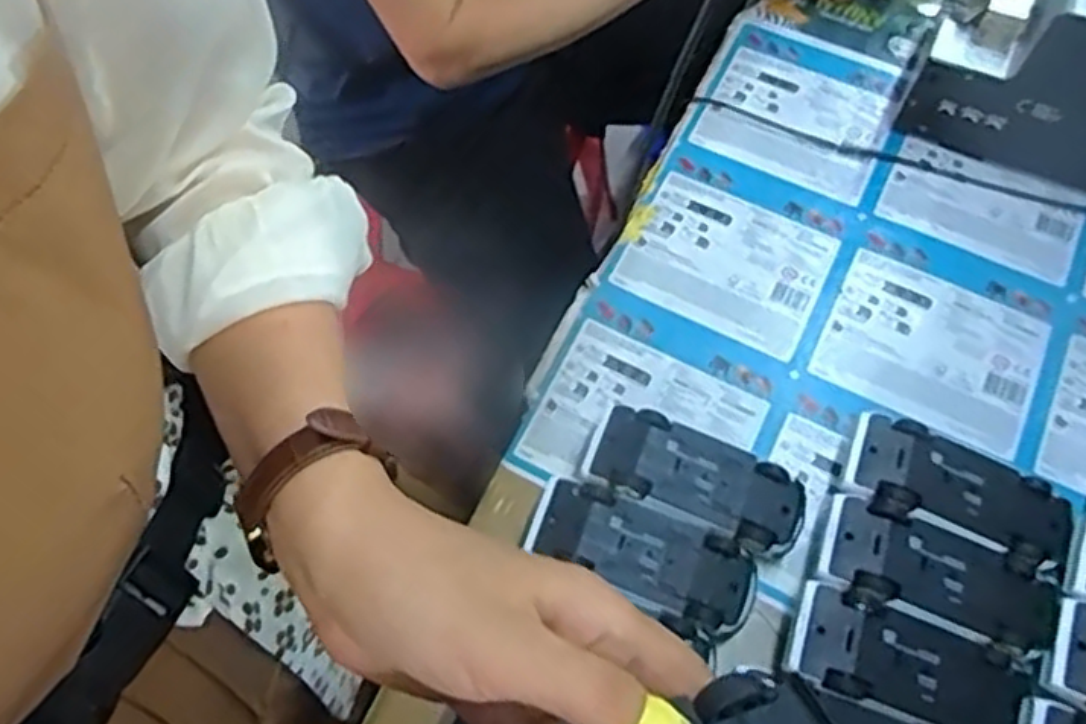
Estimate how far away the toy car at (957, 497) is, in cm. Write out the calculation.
Edge pixels: (851, 444), (1072, 531)
Physical size ~ 14.2 cm
Size in the image = sqrt((1072 - 851)**2 + (531 - 444)**2) = 238 px
Focal length ~ 910 px
Depth = focal length * physical size / size in the image = 910 * 14.2 / 238 = 54.3 cm
